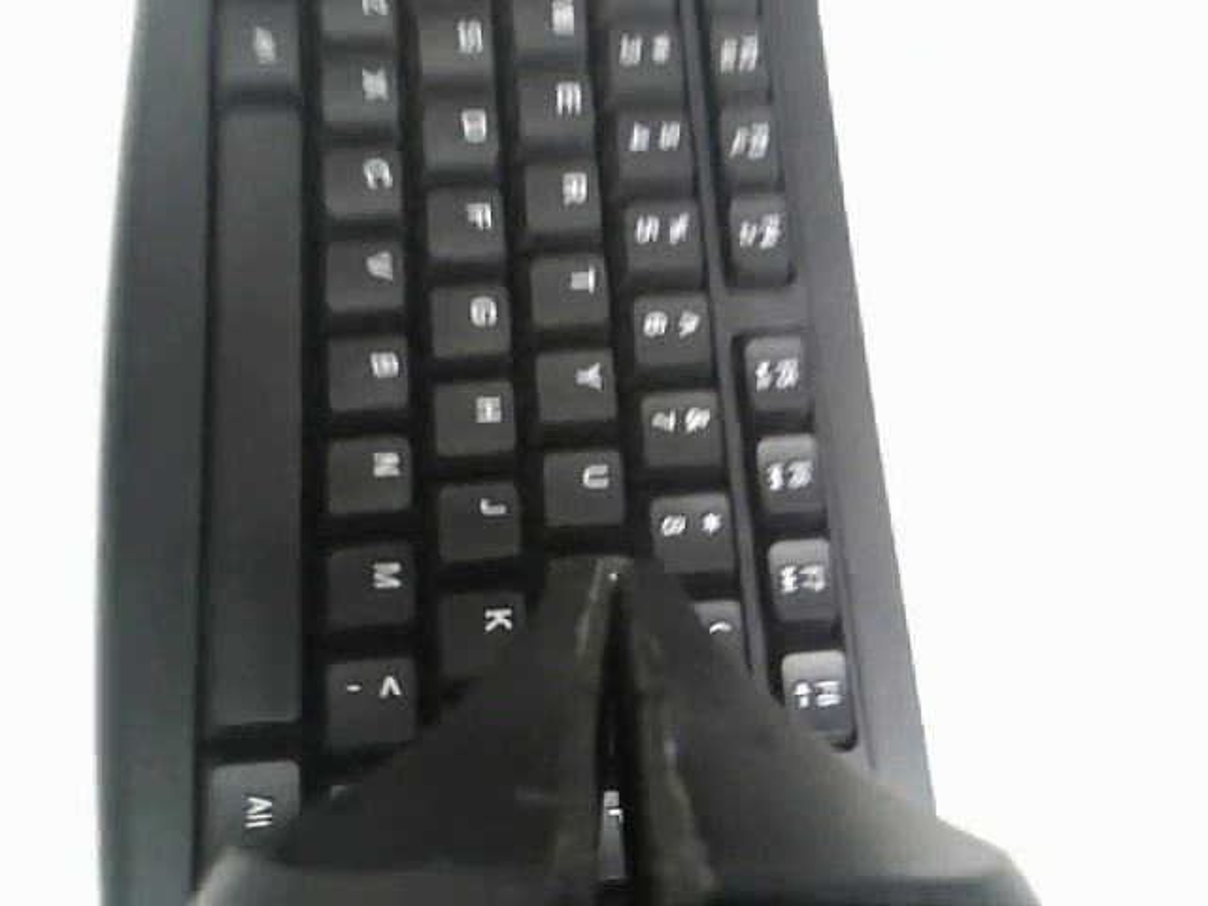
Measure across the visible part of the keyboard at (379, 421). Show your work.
Physical size ≈ 14.2 cm
Edges: (105, 459), (863, 356)
Size in pixels = sqrt((863 - 105)^2 + (459 - 356)^2) = 765 px
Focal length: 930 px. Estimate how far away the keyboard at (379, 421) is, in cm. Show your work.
Distance from the camera = focal length * physical size / size in pixels = 930 * 14.2 / 765 = 17.3 cm
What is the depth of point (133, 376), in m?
0.173
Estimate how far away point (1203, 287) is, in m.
0.211
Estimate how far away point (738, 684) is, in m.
0.085
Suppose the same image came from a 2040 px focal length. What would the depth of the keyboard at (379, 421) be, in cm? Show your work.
Distance from the camera = focal length * physical size / size in pixels = 2040 * 14.2 / 765 = 37.9 cm
